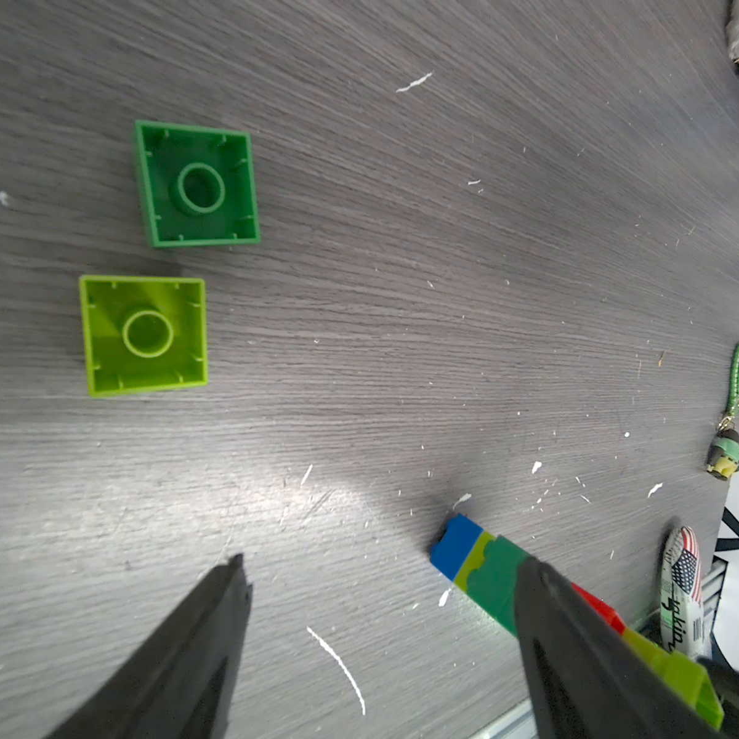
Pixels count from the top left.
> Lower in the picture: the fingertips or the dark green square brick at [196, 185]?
the fingertips
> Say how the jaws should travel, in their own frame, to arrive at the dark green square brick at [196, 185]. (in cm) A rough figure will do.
left: 6; up: 7; forward: 8
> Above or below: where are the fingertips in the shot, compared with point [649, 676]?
above
